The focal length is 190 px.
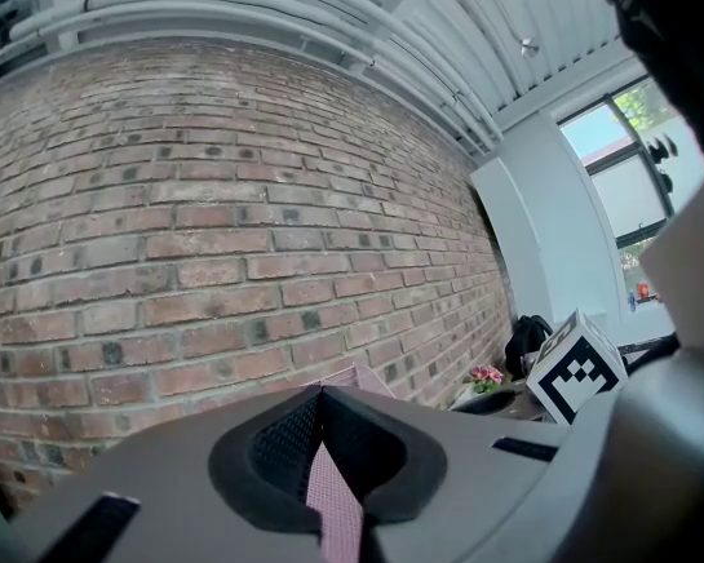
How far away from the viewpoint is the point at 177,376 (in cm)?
21.6

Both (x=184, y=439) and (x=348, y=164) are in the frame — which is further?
(x=348, y=164)

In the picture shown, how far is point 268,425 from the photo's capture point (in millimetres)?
60

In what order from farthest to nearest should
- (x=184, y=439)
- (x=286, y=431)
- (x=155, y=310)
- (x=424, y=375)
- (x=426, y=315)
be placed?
(x=426, y=315)
(x=424, y=375)
(x=155, y=310)
(x=286, y=431)
(x=184, y=439)

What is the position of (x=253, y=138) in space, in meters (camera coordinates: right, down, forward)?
(-0.241, -0.376, 0.403)

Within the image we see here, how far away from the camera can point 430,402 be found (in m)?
0.53

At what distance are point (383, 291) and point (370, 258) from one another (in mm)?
92

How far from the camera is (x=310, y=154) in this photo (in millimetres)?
497

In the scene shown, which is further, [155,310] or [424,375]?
[424,375]

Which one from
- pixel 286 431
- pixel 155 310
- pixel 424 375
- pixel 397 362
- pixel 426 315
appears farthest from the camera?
pixel 426 315

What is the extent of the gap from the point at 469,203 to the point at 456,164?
1.429 ft

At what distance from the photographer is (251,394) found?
10.90 inches

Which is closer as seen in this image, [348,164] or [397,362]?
[397,362]

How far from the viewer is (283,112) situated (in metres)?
0.49

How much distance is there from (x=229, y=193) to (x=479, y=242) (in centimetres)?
132.2

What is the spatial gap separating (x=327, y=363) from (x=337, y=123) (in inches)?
31.63

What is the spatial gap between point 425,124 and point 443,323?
1.59 metres

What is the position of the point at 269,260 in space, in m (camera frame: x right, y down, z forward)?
(-0.160, -0.043, 0.357)

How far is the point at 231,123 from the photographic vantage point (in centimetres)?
37.6

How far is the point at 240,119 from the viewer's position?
0.39 m

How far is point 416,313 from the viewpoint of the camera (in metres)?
0.58

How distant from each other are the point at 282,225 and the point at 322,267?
12.7 cm

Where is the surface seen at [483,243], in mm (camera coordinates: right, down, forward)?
(874, -254, 1185)
